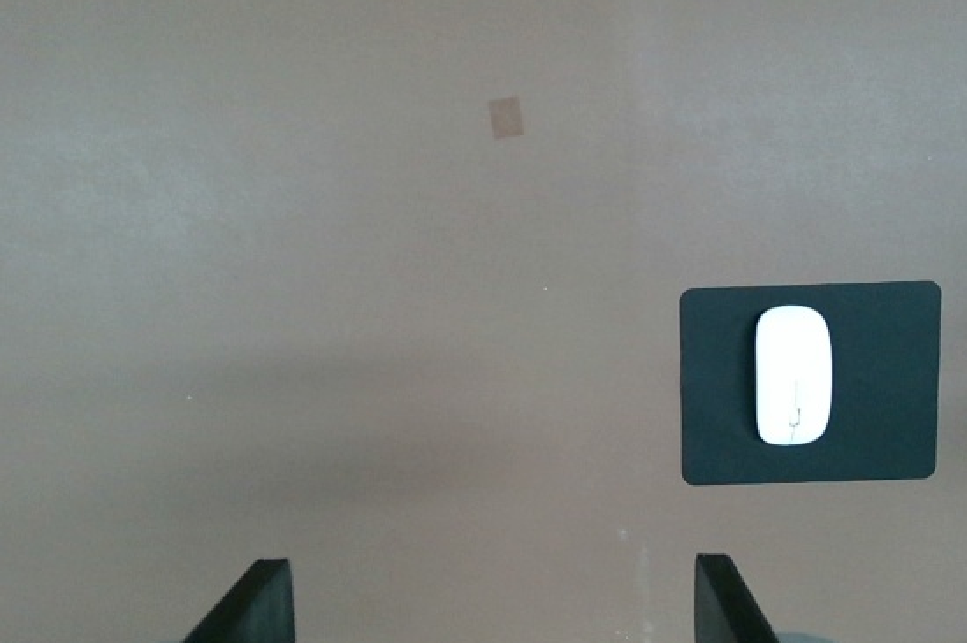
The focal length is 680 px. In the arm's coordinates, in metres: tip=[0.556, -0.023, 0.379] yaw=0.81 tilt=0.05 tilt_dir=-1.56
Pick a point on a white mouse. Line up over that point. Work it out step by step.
White mouse: pixel (793, 339)
Going straight down, the gripper lands at: (544, 330)
Offset right in the picture ~ 0.196 m
Offset up in the picture ~ -0.010 m
Picture right, in the arm's axes = (cos(yaw), sin(yaw)) = (cos(0.81), sin(0.81)) = (0.689, 0.724)
Picture up, in the arm's axes = (-sin(yaw), cos(yaw)) = (-0.724, 0.689)
Move = offset right * picture right + offset up * picture up = 0.196 * (0.689, 0.724) + (-0.010) * (-0.724, 0.689) = (0.142, 0.135) m
Target = tip + move = (0.556, -0.023) + (0.142, 0.135) = (0.698, 0.112) m
Distance to move = sqrt(0.142**2 + 0.135**2) = 0.196 m
Lined up already (within 0.02 m)? 0.196 >= 0.02, so no
